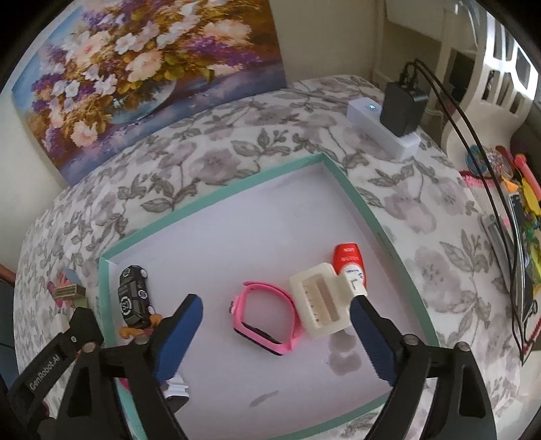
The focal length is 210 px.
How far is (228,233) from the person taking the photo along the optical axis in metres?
0.21

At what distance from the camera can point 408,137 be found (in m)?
0.21

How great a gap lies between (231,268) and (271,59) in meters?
0.36

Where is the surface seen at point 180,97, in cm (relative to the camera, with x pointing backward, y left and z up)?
(-29.7, 17.6, 26.6)

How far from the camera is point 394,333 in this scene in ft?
0.23

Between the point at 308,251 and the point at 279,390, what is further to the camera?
the point at 308,251

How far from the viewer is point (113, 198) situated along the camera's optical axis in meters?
0.27

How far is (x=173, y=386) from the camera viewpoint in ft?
0.43

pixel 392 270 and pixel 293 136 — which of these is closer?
pixel 392 270

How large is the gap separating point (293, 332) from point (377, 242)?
0.11 metres

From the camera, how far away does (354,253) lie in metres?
0.16

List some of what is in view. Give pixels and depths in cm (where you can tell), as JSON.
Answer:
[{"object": "cream ribbed plastic block", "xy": [319, 301], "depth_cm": 14.4}, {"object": "pink plastic watch band", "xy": [267, 318]}, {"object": "red-capped tube", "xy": [350, 264], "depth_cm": 15.9}]

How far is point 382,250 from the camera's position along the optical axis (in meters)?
0.17

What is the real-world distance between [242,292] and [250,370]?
0.231ft

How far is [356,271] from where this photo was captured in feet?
0.51

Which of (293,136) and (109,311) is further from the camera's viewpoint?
(293,136)

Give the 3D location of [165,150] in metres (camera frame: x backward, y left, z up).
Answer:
(-0.295, 0.184, 0.148)

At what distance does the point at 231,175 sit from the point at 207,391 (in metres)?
0.24
